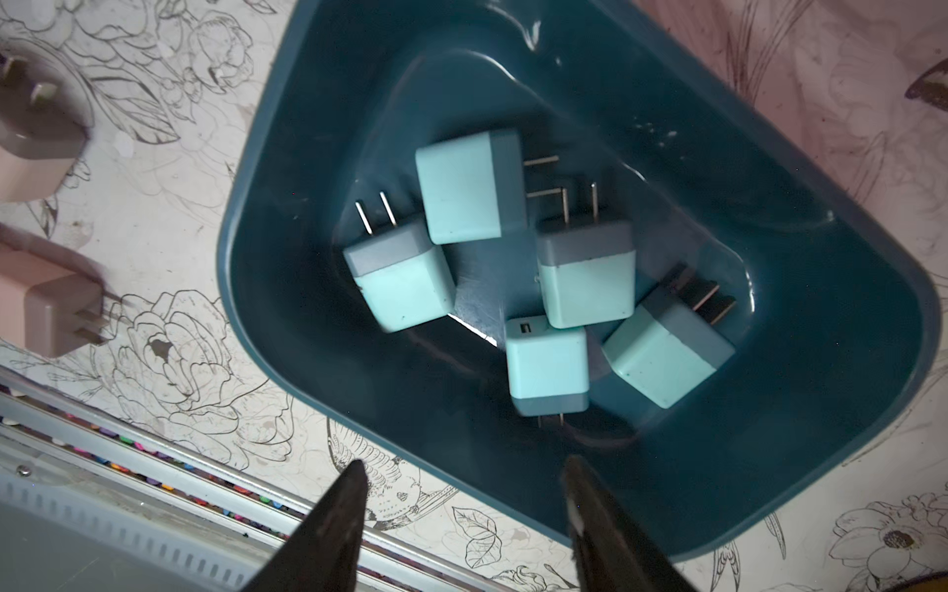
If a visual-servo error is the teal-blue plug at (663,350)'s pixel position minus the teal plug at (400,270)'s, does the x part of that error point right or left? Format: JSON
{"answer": "right"}
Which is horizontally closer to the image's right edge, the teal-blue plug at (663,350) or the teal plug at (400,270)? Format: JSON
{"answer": "the teal-blue plug"}
